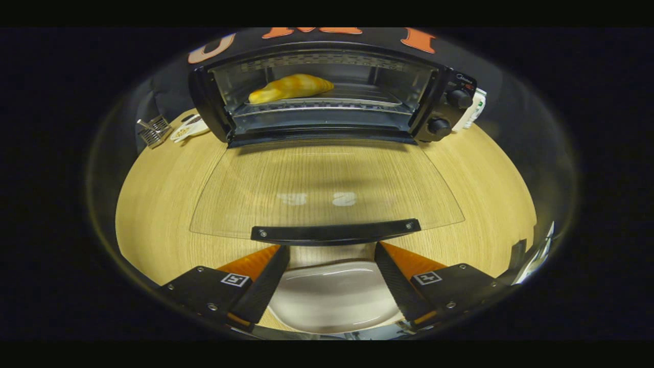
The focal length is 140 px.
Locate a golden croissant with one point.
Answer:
(291, 87)

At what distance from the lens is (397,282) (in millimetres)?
68

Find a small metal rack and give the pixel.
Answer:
(153,130)

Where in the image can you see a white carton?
[475, 110]

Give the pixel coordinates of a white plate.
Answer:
[332,296]

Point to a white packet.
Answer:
(189, 127)

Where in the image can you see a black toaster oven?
[327,92]
